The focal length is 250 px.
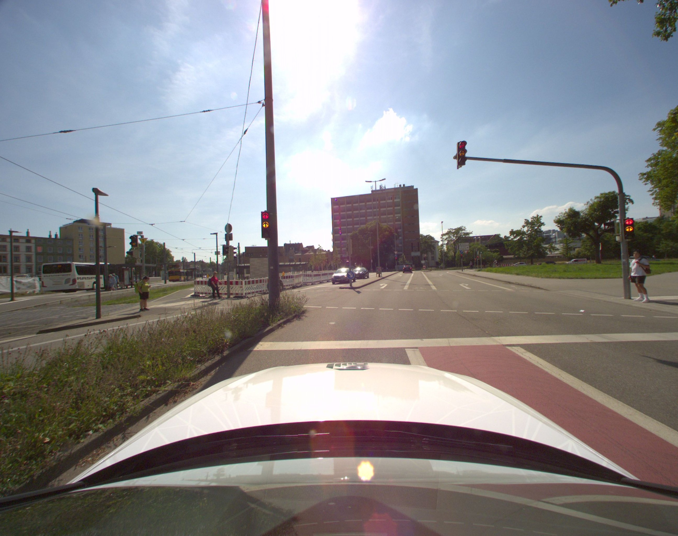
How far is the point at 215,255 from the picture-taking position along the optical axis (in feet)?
68.1

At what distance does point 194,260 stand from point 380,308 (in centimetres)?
6836

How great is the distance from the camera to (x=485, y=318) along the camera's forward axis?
282 inches

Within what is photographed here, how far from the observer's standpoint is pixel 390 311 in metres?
8.63

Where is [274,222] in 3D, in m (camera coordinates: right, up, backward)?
(-2.21, 1.37, -8.10)

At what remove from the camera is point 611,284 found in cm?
1419

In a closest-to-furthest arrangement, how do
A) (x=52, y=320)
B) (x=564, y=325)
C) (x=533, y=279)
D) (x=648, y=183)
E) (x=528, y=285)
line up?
(x=564, y=325) < (x=52, y=320) < (x=528, y=285) < (x=533, y=279) < (x=648, y=183)

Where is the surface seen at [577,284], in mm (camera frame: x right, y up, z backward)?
(13723, -1061, -14883)

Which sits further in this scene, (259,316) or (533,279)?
(533,279)

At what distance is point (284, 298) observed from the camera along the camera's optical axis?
812 centimetres

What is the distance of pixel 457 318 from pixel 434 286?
36.0 feet

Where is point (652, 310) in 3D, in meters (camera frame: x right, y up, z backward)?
(9.53, -1.35, -7.84)

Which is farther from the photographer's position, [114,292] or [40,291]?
[40,291]

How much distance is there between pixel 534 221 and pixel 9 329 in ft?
328

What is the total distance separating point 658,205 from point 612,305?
27346 mm

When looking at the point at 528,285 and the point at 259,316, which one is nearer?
the point at 259,316

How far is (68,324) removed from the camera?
8207 mm

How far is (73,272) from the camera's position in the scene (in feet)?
83.7

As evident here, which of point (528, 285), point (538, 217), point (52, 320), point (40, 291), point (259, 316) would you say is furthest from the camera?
point (538, 217)

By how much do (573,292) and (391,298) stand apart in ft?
29.7

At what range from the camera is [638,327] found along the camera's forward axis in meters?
5.90

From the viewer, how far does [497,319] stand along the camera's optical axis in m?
7.02

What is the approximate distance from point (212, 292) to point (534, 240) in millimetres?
90483
